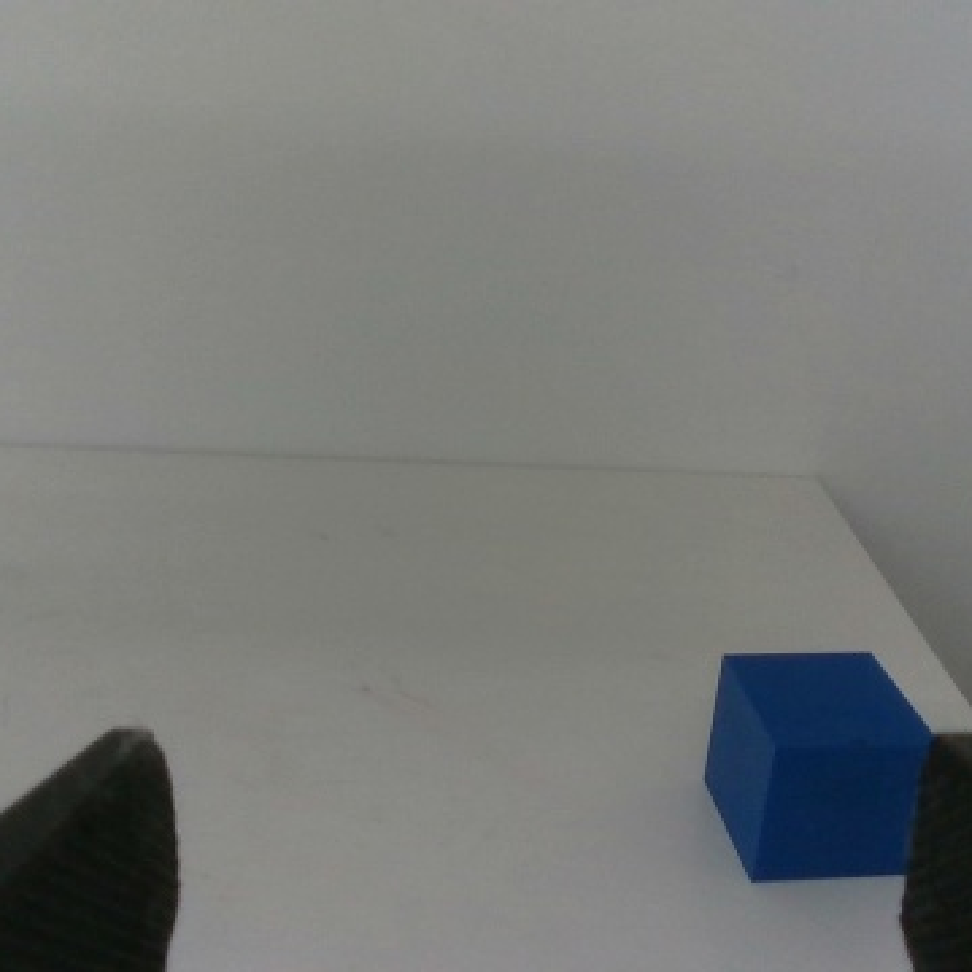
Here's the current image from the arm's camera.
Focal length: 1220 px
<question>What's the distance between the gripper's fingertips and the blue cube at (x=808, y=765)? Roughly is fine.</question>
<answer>26 centimetres</answer>
